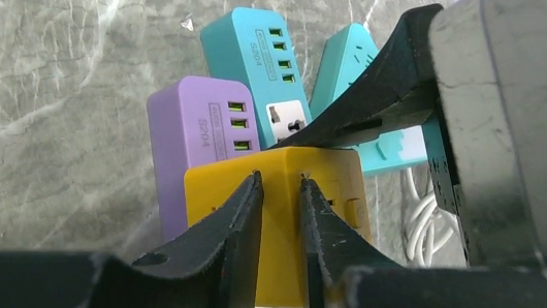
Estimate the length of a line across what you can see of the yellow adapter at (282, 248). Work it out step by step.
True span ≈ 5.6 cm
Edge pixels: (268, 150), (291, 307)
Span in the image = sqrt((291 - 268)^2 + (307 - 150)^2) = 159 px
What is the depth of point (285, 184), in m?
0.146
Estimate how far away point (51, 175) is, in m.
0.173
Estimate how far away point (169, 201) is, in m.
0.201
